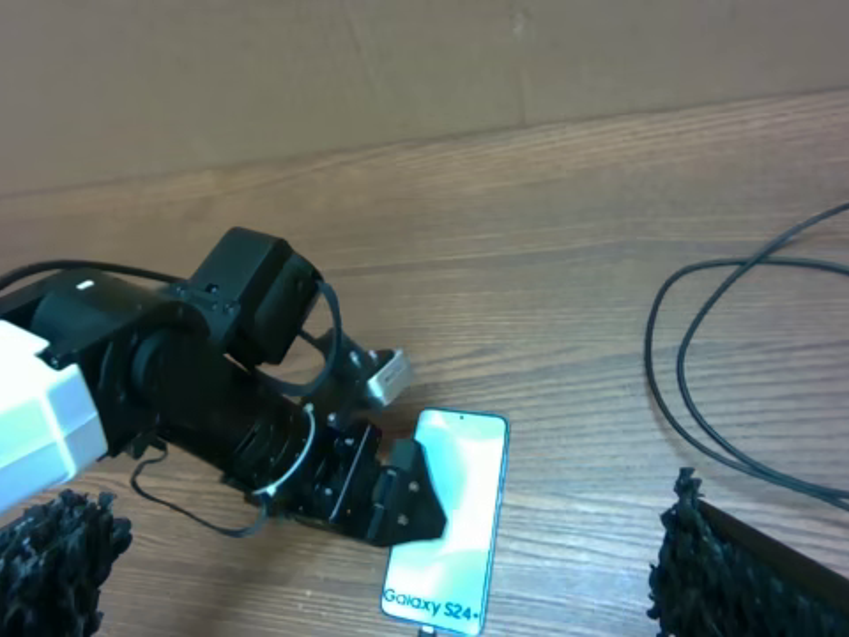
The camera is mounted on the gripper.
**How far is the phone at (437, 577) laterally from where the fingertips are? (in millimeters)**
Estimate: 32 millimeters to the right.

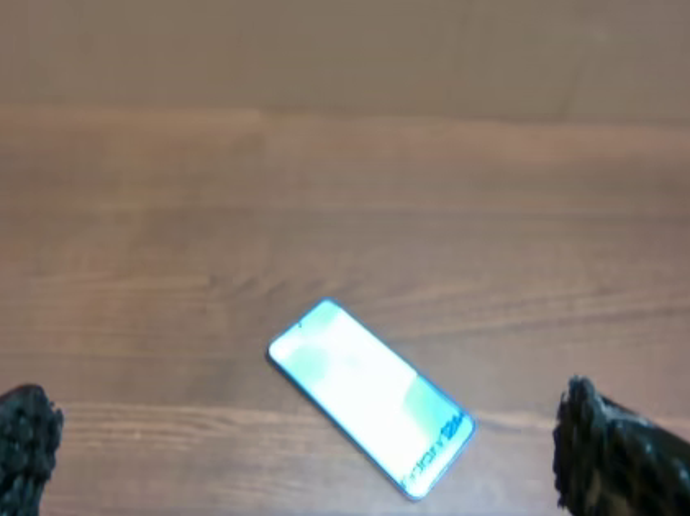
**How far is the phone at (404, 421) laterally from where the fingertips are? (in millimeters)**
Estimate: 68 millimeters to the right.

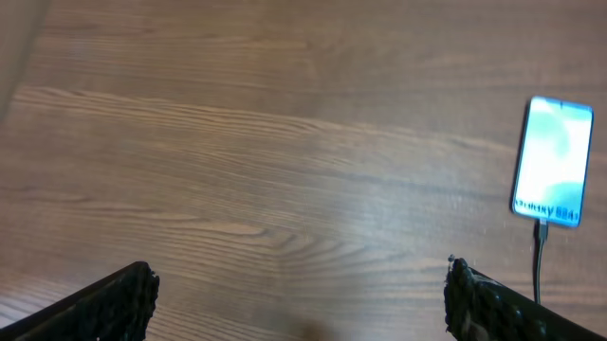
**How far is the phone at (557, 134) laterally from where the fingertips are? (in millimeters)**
Estimate: 326 millimeters to the right.

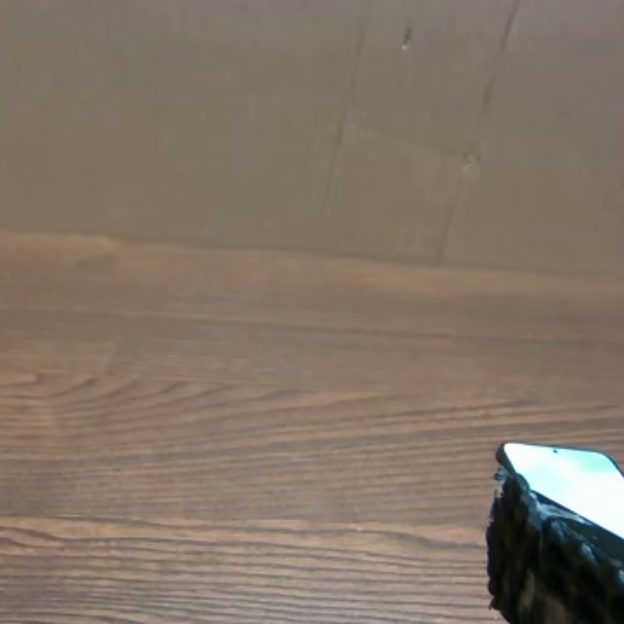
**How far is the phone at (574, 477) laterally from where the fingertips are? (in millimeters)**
Estimate: 217 millimeters to the right.

